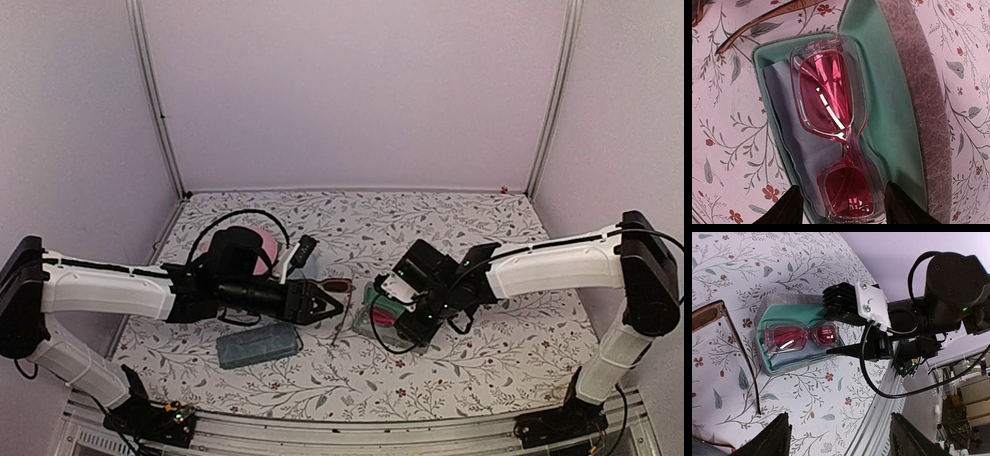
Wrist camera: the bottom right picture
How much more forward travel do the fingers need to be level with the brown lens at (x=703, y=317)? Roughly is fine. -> 8 centimeters
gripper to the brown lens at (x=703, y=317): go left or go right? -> left
